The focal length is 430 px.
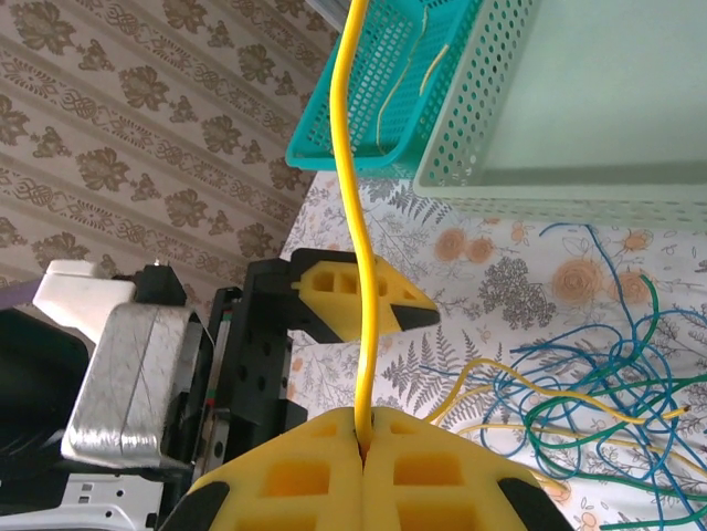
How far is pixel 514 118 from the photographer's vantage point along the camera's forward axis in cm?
47.3

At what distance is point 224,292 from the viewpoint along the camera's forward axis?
19.9cm

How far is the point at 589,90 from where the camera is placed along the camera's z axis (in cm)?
41.6

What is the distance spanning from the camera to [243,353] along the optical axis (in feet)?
0.60

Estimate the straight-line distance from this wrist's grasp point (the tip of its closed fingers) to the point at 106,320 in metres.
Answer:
0.08

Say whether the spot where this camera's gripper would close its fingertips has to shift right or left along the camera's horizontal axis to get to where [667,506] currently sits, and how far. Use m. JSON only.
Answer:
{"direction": "right", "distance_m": 0.194}

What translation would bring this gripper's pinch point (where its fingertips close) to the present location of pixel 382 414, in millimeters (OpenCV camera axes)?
(4, -6, -7)

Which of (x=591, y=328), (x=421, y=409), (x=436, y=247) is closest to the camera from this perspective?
(x=591, y=328)

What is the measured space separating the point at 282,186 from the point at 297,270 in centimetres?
65.7

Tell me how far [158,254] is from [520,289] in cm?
58.0

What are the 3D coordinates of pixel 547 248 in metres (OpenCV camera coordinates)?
(0.174, -0.015, 0.391)

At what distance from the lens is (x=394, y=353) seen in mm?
478

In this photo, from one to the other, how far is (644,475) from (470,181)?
1.000ft

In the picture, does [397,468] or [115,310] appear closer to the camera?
[397,468]

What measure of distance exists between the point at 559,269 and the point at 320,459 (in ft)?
1.17

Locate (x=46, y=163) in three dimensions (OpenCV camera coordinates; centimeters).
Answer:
(-44.1, -14.5, 60.8)

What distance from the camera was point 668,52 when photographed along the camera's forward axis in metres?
0.37

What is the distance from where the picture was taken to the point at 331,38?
830mm

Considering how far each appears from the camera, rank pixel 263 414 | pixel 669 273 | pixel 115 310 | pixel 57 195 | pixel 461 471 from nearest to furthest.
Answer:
pixel 461 471
pixel 115 310
pixel 263 414
pixel 669 273
pixel 57 195

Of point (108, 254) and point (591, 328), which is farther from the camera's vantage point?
point (108, 254)

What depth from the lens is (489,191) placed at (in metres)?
0.36

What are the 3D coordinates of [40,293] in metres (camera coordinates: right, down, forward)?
(-0.099, 0.009, 0.133)

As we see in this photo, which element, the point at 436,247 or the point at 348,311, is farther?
the point at 436,247

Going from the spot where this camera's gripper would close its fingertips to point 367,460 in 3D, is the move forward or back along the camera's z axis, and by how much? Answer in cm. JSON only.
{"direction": "back", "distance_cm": 2.4}

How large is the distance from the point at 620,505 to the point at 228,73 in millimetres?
769

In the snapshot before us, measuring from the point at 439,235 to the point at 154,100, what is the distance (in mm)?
503

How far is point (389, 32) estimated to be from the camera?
0.67 m
